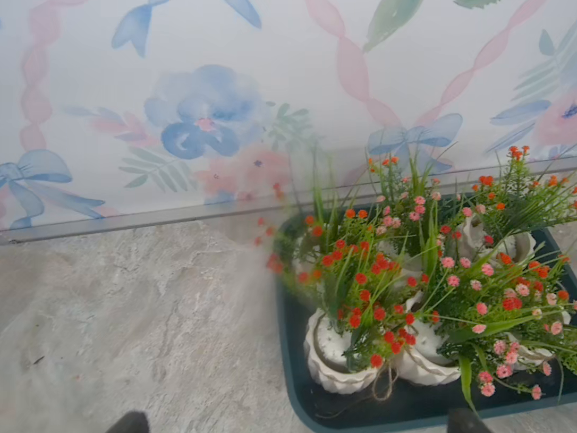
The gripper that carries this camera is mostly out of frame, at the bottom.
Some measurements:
Looking down the gripper's axis, how far ahead of the tips is the box at (402, 426)? Measure in cm. Just the number.
=> 16.1
How far are the tips of the gripper jaws from the plants at (430, 285)? Measure in cm. Just the number.
=> 28.0
From the wrist camera, does the box at (402, 426) show up left or right of the gripper?
=> right
